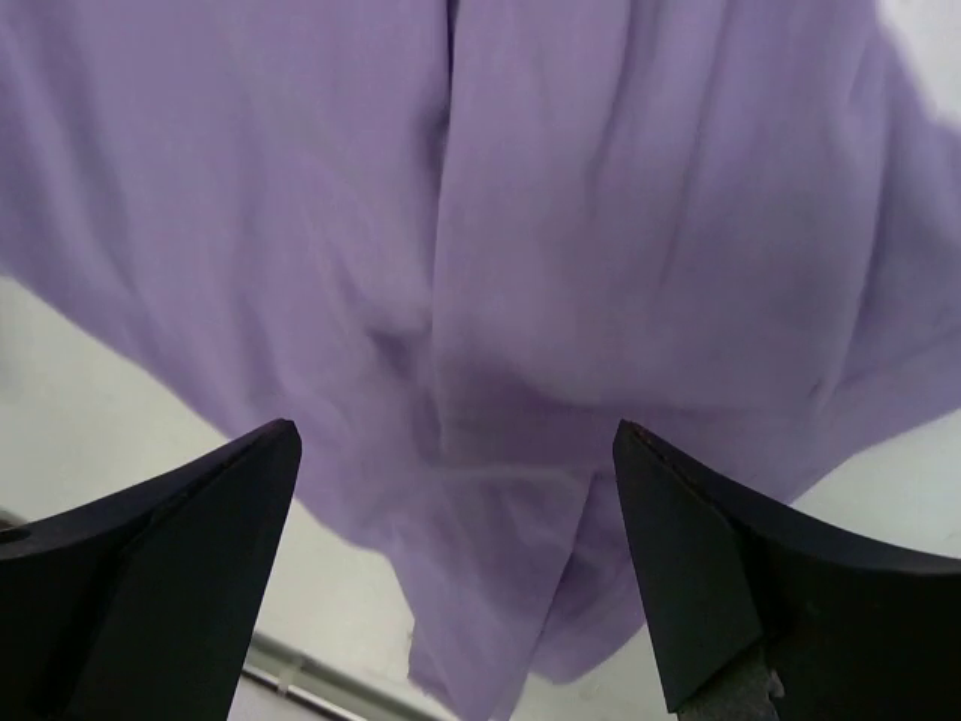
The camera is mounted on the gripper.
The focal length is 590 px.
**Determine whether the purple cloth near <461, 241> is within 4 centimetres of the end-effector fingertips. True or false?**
false

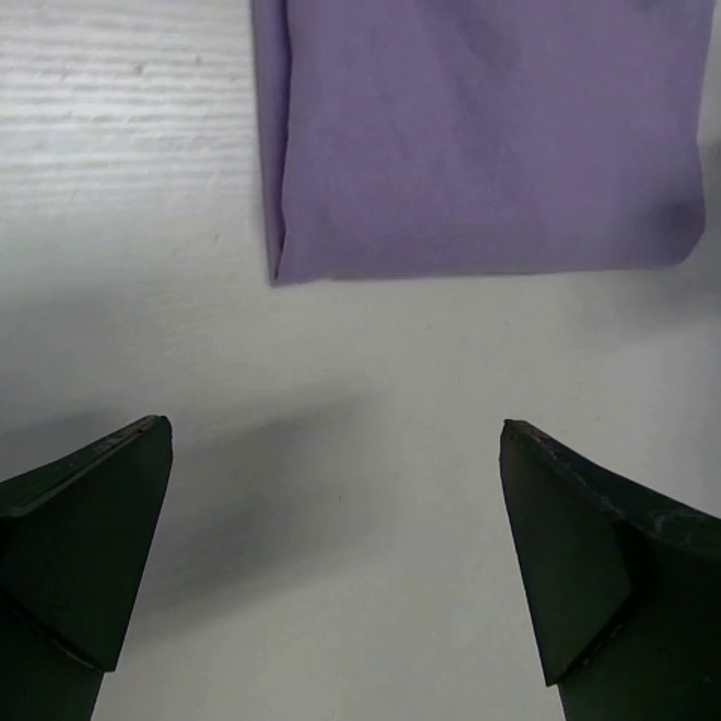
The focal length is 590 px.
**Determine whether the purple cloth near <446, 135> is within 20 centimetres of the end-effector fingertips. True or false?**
true

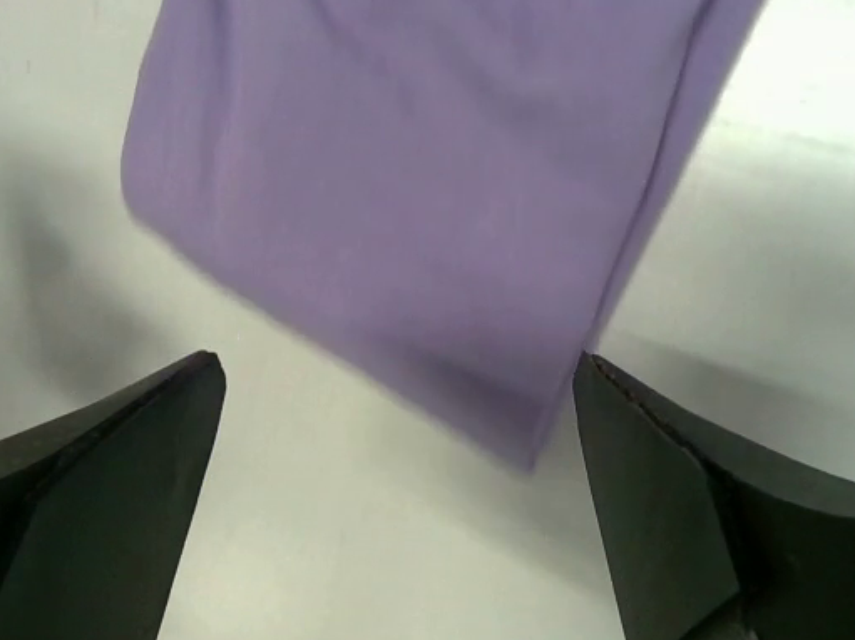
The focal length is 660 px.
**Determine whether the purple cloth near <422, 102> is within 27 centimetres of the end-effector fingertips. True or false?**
true

